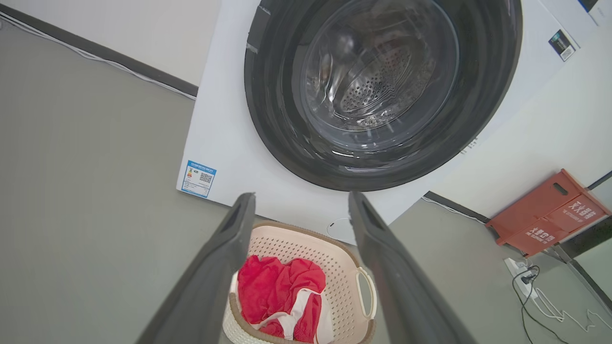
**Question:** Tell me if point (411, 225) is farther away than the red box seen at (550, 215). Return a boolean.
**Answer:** False

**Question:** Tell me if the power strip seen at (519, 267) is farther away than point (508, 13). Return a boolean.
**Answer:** True

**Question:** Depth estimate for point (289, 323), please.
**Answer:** Around 42.1 cm.

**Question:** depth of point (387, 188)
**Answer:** Around 58.2 cm.

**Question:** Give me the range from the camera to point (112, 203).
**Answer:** Around 53.0 cm.

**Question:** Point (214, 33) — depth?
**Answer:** Around 41.0 cm.

